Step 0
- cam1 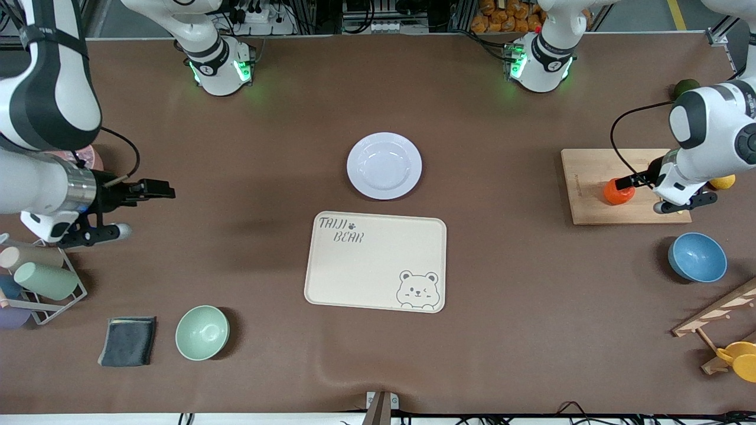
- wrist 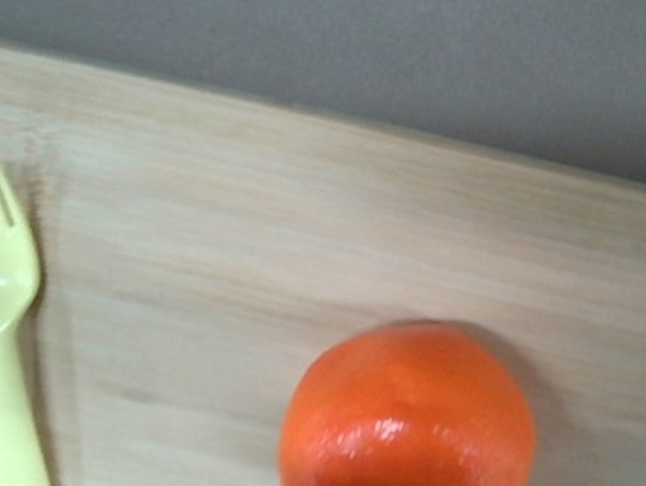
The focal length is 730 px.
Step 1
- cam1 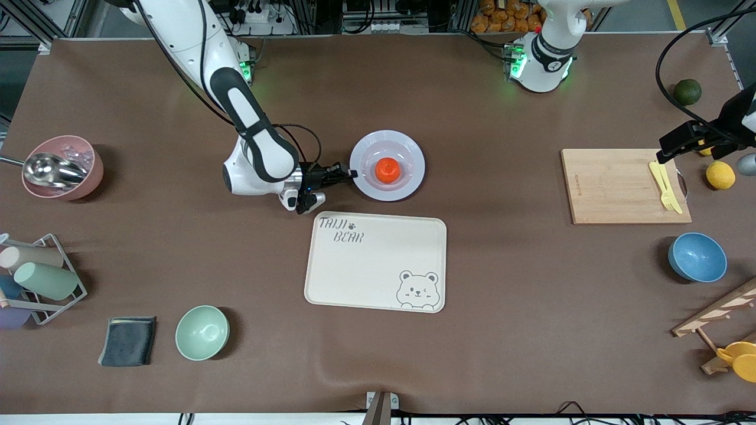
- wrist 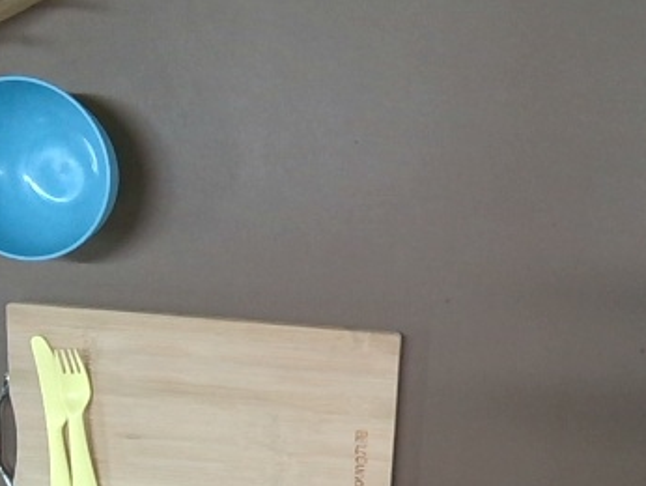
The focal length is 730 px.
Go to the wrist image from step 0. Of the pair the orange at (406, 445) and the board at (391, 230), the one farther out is the board.
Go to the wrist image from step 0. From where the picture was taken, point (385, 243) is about 23 cm away.
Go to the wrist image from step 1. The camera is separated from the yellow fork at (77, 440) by 64 cm.
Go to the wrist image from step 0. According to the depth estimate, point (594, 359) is 22 cm from the camera.
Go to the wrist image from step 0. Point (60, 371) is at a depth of 27 cm.
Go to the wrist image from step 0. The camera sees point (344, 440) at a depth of 19 cm.
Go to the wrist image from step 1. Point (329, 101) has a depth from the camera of 60 cm.
